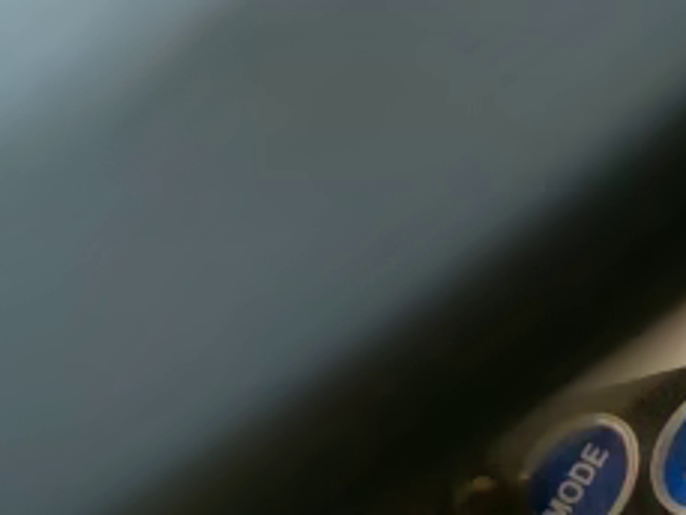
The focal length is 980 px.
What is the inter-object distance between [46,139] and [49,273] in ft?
0.049

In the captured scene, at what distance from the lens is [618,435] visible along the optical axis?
0.095m

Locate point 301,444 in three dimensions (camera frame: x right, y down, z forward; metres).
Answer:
(-0.004, 0.020, 0.111)

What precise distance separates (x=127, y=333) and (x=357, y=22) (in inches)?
1.69

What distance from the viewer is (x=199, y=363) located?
0.366 feet

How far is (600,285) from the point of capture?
0.100 metres

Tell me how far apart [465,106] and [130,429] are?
0.169 feet

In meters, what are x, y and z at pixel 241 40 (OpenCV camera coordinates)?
(-0.011, -0.024, 0.109)

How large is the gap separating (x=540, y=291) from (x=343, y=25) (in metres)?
0.036

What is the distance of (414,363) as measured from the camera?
0.352 ft

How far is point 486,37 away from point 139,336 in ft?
0.166

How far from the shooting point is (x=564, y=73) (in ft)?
0.342

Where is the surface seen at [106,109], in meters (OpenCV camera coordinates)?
(-0.026, -0.017, 0.111)

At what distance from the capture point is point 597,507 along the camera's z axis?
0.097m

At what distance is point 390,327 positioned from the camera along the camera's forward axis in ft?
0.353

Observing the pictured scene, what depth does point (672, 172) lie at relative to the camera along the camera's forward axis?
4.03 inches

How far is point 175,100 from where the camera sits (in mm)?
110
